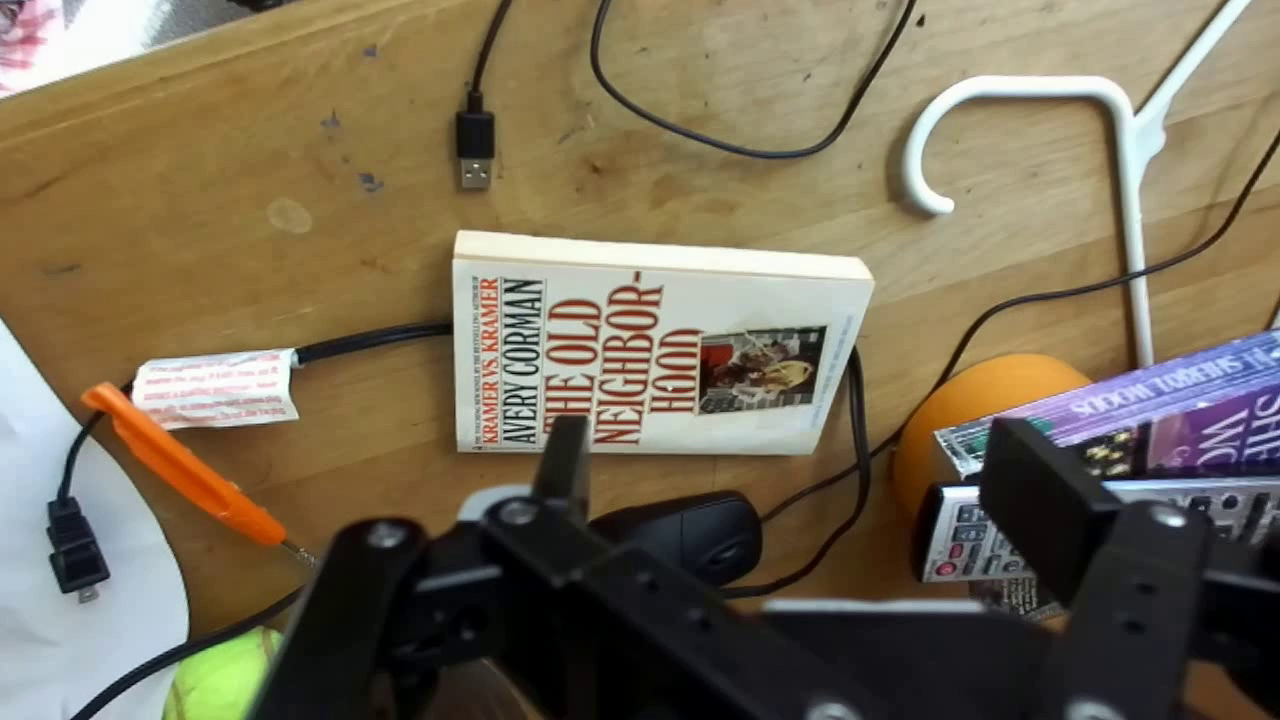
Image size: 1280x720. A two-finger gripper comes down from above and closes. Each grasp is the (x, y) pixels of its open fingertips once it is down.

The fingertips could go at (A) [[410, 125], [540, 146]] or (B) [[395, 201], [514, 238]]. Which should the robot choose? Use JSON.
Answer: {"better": "A", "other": "misses"}

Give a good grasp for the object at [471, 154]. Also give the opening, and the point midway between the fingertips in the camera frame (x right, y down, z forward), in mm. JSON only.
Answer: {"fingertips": [[430, 133], [521, 144]], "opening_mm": 36, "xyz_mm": [-68, -90, 294]}

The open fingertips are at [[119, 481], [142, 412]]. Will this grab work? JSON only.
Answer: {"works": false, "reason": "finger_hits_object"}

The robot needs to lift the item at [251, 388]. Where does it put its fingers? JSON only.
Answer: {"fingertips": [[164, 320], [298, 429]]}

